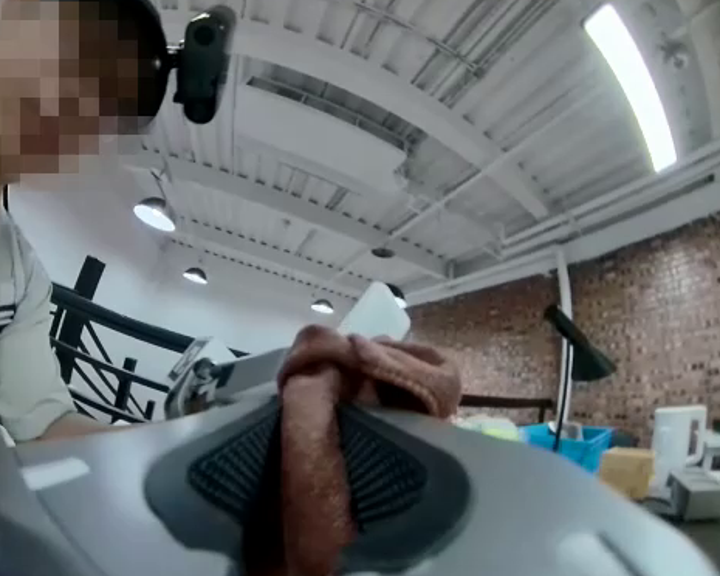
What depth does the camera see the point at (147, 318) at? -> Its depth is about 13.4 feet.
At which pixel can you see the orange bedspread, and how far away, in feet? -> I can't find the orange bedspread in this picture.
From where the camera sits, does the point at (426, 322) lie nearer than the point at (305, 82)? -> no
